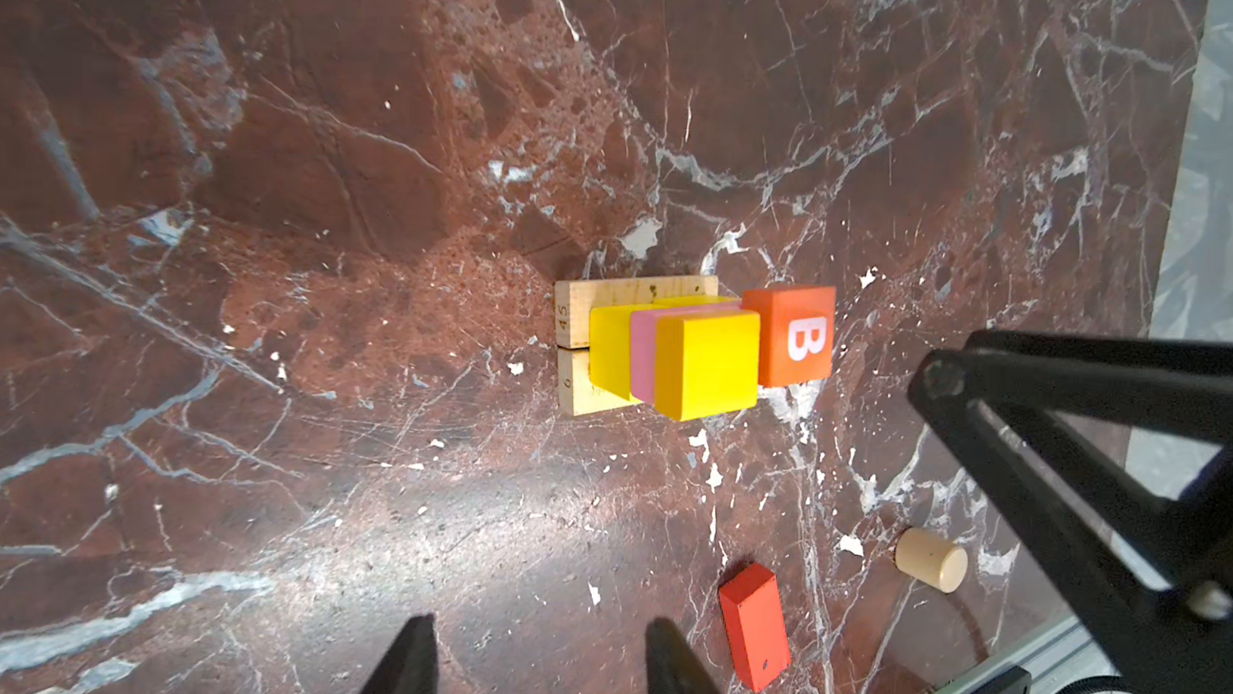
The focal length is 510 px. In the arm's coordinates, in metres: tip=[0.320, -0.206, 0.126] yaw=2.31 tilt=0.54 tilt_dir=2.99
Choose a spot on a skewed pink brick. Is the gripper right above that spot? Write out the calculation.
Skewed pink brick: at (644, 322)
Going straight down, the gripper lands at: (416, 460)
Offset right in the picture: about 0.065 m
Offset up in the picture: about 0.052 m
Picture right, in the arm's axes = (cos(yaw), sin(yaw)) = (cos(2.31), sin(2.31)) = (-0.674, 0.739)
Picture up, in the arm's axes = (-sin(yaw), cos(yaw)) = (-0.739, -0.674)
Move = offset right * picture right + offset up * picture up = 0.065 * (-0.674, 0.739) + 0.052 * (-0.739, -0.674) = (-0.082, 0.013) m
Goal = tip + move = (0.320, -0.206) + (-0.082, 0.013) = (0.238, -0.193) m
Length of the move = sqrt((-0.082)^2 + 0.013^2) = 0.083 m
Lined up (within 0.02 m)? 0.083 >= 0.02, so no
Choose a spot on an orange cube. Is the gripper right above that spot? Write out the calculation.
Orange cube: at (795, 350)
Going straight down, the gripper lands at: (416, 460)
Offset right in the picture: about 0.111 m
Offset up in the picture: about 0.043 m
Picture right, in the arm's axes = (cos(yaw), sin(yaw)) = (cos(2.31), sin(2.31)) = (-0.674, 0.739)
Picture up, in the arm's axes = (-sin(yaw), cos(yaw)) = (-0.739, -0.674)
Move = offset right * picture right + offset up * picture up = 0.111 * (-0.674, 0.739) + 0.043 * (-0.739, -0.674) = (-0.107, 0.053) m
Goal = tip + move = (0.320, -0.206) + (-0.107, 0.053) = (0.213, -0.153) m
Length of the move = sqrt((-0.107)^2 + 0.053^2) = 0.119 m
Lined up (within 0.02 m)? 0.119 >= 0.02, so no
